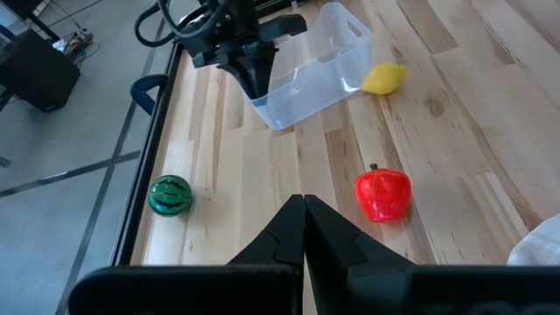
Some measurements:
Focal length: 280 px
1. Which way do you shift the gripper sideways to widen the gap between it and the small watermelon?
right
2. The pepper doesn't move. Which way, right or left, does the small watermelon need to travel in the image to reach it?
right
3. Would moving the gripper ahead by 40cm leave its fingertips short of the small watermelon?
No.
